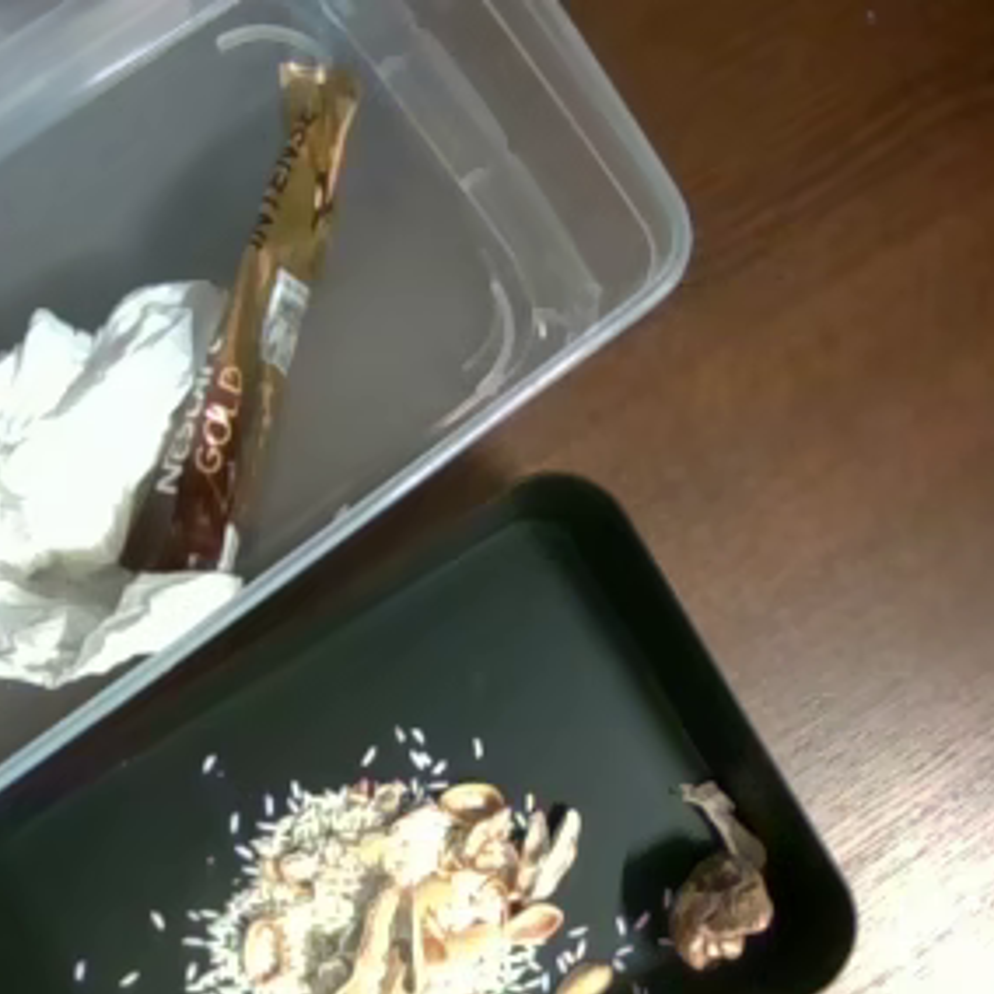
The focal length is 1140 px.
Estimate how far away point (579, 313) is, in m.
0.385
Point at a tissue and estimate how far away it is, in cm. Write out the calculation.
Pixel: (5, 456)
Endpoints: (15, 347), (76, 681)
Apparent span = sqrt((76 - 15)^2 + (681 - 347)^2) = 340 px
Real span ≈ 9.4 cm
Depth = focal length * real span / apparent span = 1140 * 9.4 / 340 = 31.5 cm
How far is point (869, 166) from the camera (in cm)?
41.2
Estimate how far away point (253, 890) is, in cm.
37.6
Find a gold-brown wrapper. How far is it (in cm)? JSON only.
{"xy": [190, 519], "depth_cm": 33.1}
